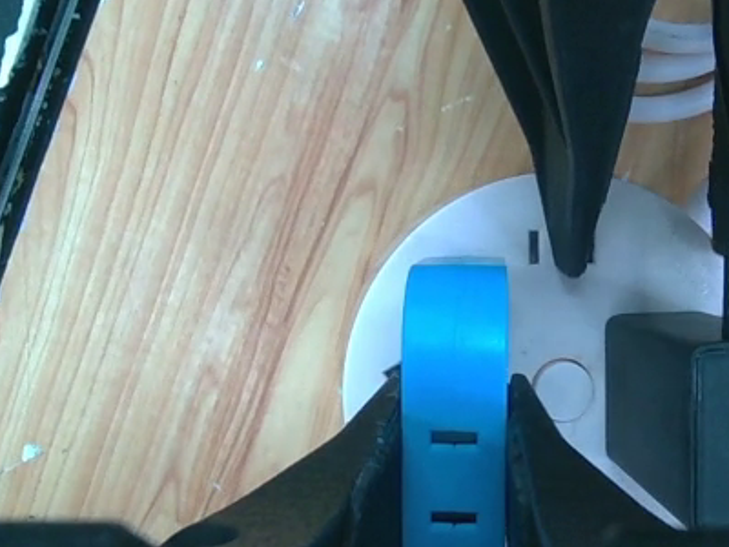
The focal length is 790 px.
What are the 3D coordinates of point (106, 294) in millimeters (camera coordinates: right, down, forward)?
(-62, 5, 204)

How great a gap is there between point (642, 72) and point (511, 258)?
64mm

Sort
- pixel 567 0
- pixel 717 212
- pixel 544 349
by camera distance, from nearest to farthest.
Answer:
pixel 567 0
pixel 717 212
pixel 544 349

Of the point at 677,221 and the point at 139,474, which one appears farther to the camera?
the point at 139,474

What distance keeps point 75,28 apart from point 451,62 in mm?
90

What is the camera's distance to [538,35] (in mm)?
139

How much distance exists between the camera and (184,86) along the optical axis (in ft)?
0.66

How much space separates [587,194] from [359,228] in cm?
7.4

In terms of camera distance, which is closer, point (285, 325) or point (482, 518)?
point (482, 518)

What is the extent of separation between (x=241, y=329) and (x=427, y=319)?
0.09m

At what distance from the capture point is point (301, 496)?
0.294ft

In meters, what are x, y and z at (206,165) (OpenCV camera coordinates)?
(-0.038, -0.027, 0.202)

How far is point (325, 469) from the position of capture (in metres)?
0.10

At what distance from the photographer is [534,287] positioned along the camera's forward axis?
0.576 ft

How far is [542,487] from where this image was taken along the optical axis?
8.8 cm

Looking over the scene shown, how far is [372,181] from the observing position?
20.2cm

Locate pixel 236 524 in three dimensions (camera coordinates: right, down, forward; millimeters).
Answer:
(-13, 26, 82)

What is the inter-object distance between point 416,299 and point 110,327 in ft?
0.35

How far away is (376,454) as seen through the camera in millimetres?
103

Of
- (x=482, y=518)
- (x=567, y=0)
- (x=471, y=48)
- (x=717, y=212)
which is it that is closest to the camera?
(x=482, y=518)

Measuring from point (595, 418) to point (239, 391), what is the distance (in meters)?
0.09

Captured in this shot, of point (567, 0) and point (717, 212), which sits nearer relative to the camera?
point (567, 0)

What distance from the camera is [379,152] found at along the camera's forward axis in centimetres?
20.2
